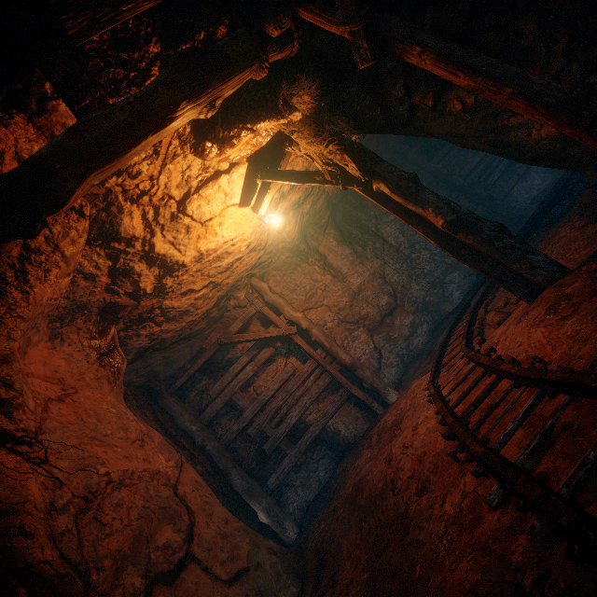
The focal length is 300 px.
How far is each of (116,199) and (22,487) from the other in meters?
2.96

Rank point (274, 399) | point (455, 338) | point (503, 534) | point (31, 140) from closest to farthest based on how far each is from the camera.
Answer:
1. point (503, 534)
2. point (31, 140)
3. point (455, 338)
4. point (274, 399)

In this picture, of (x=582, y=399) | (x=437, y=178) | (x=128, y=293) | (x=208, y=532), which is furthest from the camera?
(x=437, y=178)

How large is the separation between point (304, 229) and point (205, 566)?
6958 mm

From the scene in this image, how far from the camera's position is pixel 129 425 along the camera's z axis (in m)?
4.18

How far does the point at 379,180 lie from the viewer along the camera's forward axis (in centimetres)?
399

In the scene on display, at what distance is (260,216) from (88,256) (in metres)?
3.33

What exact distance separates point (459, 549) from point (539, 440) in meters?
0.87

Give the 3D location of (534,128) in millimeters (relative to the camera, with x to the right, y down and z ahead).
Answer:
(2273, -1643, 2881)

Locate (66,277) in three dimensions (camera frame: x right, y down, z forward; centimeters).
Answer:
(-284, -26, 365)

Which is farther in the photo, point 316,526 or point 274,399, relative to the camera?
point 274,399

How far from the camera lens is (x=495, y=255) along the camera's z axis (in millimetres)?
3582

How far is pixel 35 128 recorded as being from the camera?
2.56 meters

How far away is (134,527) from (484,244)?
502 cm

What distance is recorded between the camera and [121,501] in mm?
3186

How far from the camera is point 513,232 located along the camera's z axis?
857 cm

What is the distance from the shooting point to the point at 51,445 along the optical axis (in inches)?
116

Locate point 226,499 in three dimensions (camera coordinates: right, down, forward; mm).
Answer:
(-1418, 3943, 5855)

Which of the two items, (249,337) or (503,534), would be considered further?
(249,337)

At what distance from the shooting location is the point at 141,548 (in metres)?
3.05

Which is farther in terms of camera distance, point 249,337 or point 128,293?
point 249,337

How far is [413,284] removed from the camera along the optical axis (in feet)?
29.1

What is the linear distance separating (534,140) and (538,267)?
4.44 ft
